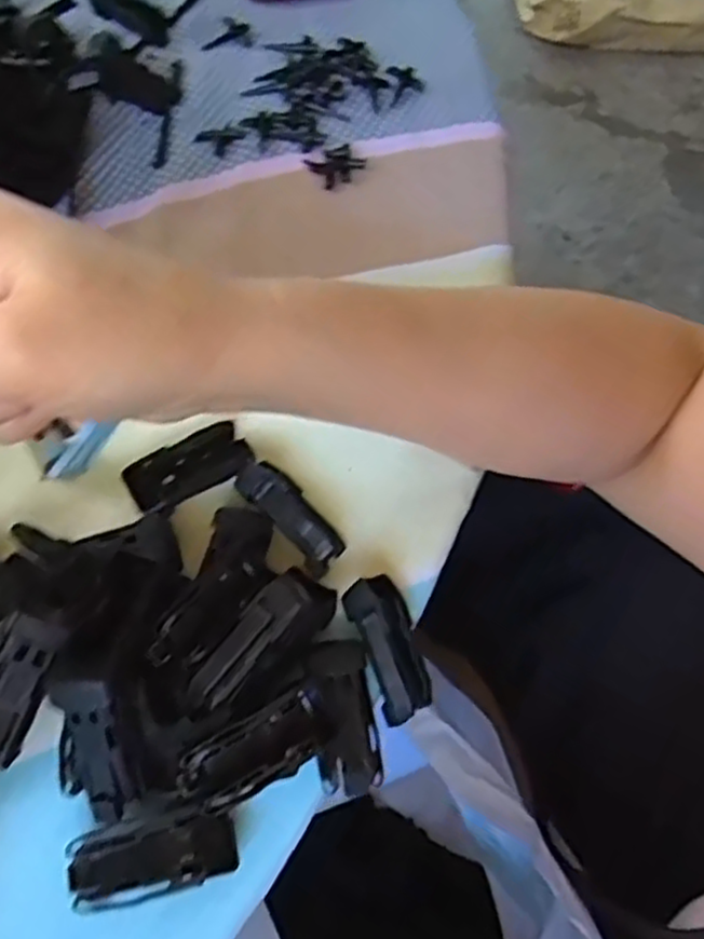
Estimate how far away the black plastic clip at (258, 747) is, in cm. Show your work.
Edges: (189, 795), (316, 716)
True span ≈ 4.4 cm
Apparent span = √((316 − 189)² + (795 − 716)²) = 150 px
Focal length ≈ 790 px
Depth = focal length × true span ÷ apparent span = 790 × 4.4 ÷ 150 = 23.2 cm
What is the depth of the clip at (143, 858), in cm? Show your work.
Edges: (67, 877), (235, 829)
True span ≈ 5.1 cm
Apparent span = √((235 − 67)² + (877 − 829)²) = 175 px
Depth = focal length × true span ÷ apparent span = 790 × 5.1 ÷ 175 = 23.0 cm
